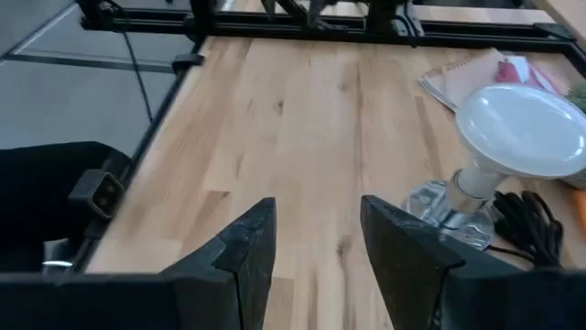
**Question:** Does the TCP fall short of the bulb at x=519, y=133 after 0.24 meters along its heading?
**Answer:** no

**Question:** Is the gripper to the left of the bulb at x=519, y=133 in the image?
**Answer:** yes

